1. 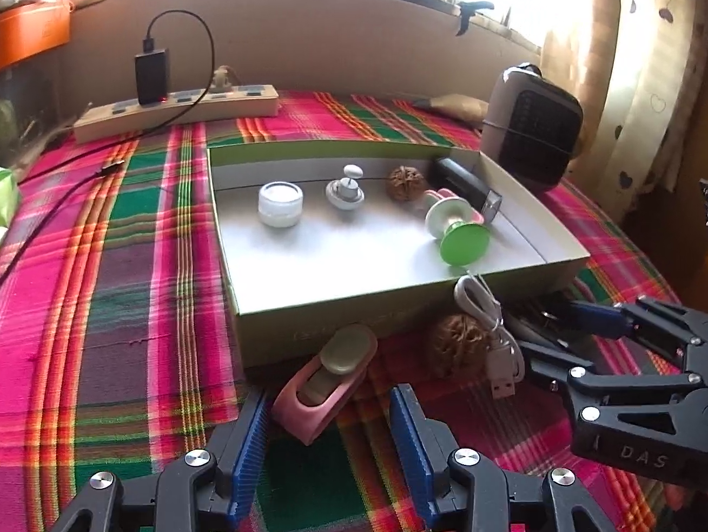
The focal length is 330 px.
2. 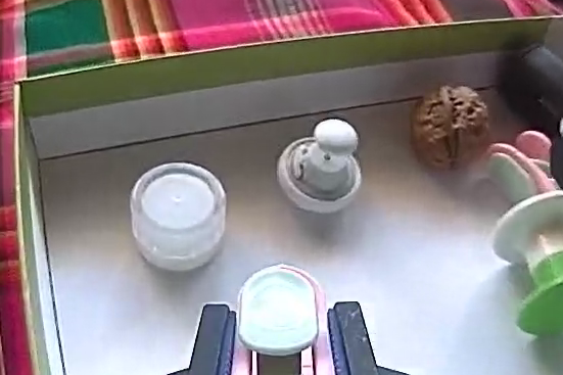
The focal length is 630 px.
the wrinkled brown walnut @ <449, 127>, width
Approx. 1.1 inches.

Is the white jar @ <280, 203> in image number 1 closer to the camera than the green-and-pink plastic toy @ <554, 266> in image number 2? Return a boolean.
False

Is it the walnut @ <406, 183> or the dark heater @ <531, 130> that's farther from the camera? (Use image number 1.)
The dark heater.

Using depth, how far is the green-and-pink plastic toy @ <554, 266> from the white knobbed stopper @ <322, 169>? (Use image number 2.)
Approx. 2.9 inches.

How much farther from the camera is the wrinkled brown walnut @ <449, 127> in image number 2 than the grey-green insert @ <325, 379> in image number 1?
3.3 inches.

